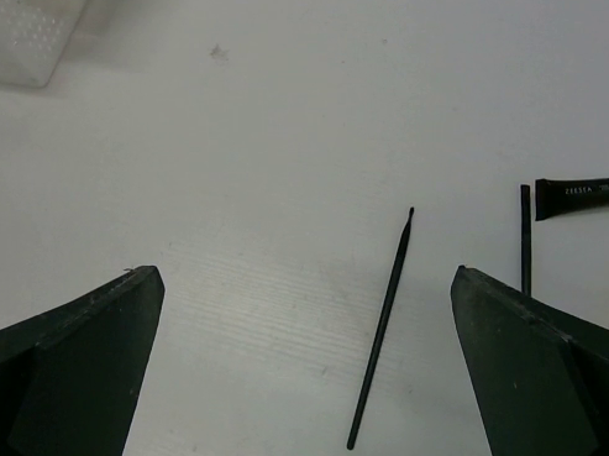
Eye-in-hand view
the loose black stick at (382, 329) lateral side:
right
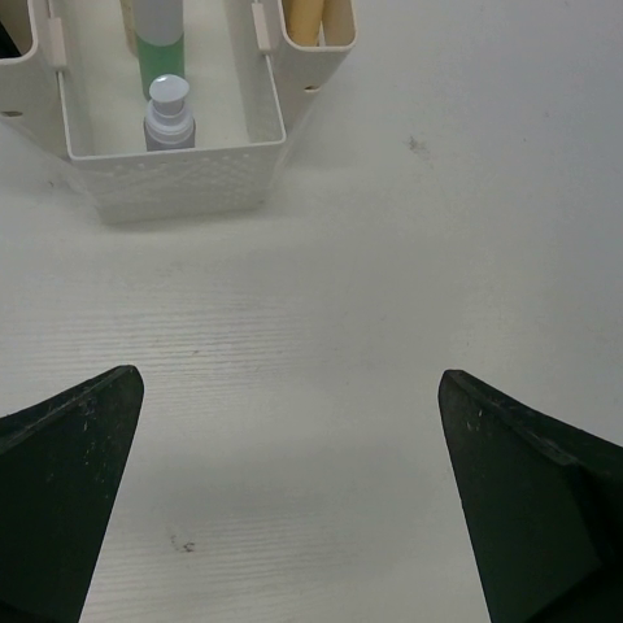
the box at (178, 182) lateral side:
left
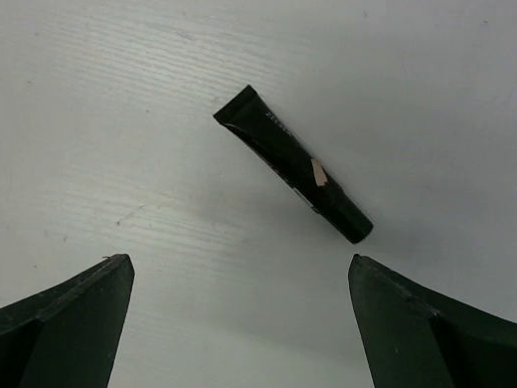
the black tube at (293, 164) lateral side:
right
